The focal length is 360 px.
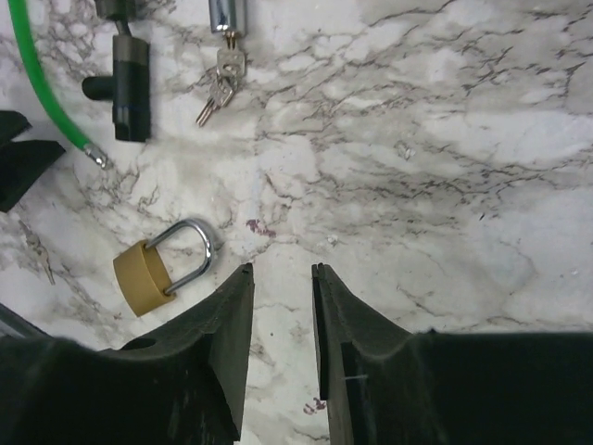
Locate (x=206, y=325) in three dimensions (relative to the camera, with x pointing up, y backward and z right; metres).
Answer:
(-0.024, -0.085, -0.022)

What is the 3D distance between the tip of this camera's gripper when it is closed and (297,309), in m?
0.11

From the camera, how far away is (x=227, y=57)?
242 mm

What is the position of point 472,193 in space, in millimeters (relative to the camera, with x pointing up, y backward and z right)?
(16, -187, 89)

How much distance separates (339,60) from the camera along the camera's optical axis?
207mm

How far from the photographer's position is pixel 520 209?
178 millimetres

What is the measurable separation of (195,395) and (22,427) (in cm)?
3.4

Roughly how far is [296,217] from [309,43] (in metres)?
0.11

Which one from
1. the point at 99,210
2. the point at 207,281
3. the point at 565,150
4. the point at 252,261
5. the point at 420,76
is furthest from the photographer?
the point at 99,210

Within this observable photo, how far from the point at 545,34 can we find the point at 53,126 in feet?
1.32

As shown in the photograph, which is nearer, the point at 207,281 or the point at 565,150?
the point at 565,150

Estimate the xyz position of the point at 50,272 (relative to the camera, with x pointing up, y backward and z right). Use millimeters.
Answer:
(-53, -405, -280)

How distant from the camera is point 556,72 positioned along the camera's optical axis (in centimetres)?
16.1

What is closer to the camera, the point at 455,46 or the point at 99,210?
the point at 455,46

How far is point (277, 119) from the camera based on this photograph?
0.766ft

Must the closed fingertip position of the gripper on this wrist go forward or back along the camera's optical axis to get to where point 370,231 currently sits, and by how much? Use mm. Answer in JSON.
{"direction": "forward", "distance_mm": 68}

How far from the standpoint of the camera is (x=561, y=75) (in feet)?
0.53

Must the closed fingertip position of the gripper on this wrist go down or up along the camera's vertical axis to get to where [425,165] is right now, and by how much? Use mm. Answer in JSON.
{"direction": "up", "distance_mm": 52}

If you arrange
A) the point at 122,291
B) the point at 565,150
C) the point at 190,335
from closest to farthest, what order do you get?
the point at 190,335
the point at 565,150
the point at 122,291

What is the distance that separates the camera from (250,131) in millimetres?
244

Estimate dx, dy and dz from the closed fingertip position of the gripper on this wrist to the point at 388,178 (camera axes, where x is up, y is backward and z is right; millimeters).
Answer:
(46, -57, 56)

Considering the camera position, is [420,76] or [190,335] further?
[420,76]

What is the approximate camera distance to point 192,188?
0.28 m

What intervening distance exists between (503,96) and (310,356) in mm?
195

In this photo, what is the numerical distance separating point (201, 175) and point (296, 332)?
134 mm

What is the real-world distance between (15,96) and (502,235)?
0.47m

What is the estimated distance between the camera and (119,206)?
32.6 cm
